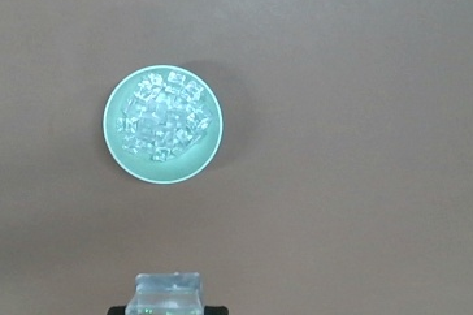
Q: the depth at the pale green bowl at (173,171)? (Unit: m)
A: 0.595 metres from the camera.
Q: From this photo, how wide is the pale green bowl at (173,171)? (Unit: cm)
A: I'd estimate 13.5 centimetres.
